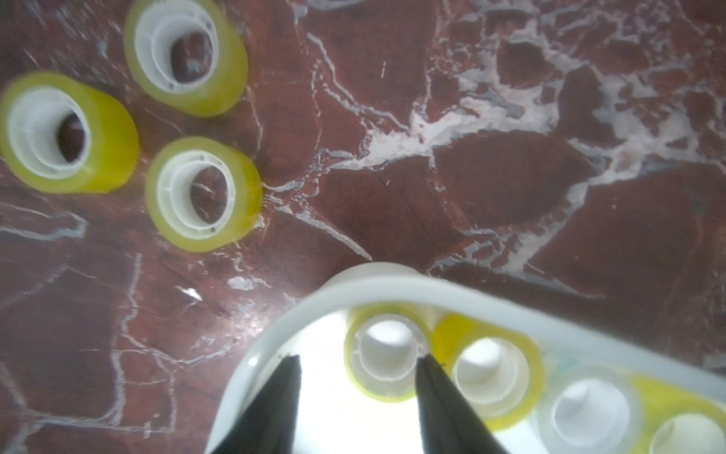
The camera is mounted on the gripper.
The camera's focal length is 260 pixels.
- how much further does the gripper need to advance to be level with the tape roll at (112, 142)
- 2.2 in
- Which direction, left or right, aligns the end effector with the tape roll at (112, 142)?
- left
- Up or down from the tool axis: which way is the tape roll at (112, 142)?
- up
